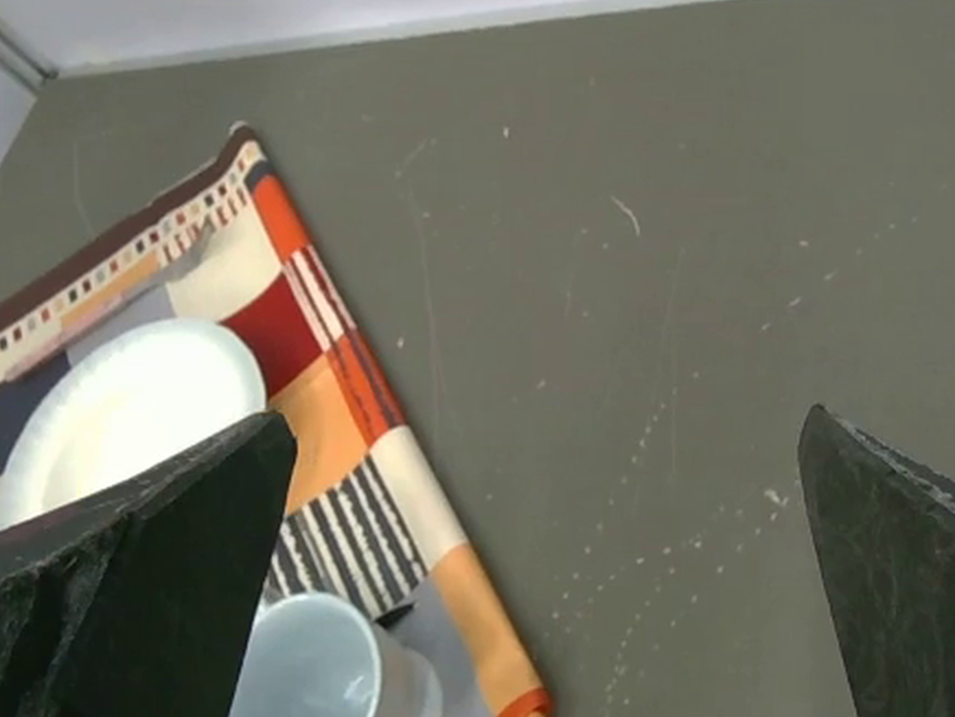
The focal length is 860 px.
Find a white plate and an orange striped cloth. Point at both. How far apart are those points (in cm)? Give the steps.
White plate: pixel (169, 382), depth ≈ 61.1 cm
Orange striped cloth: pixel (220, 248), depth ≈ 69.1 cm
Difference across the image ≈ 10.2 cm
Depth difference = 69.1 - 61.1 = 8.0 cm
Distance = sqrt(difference across the image^2 + depth difference^2) = sqrt(10.2^2 + 8.0^2) = 13.0 cm
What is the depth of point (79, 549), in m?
0.085
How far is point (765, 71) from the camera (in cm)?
61.8
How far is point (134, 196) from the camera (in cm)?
76.5
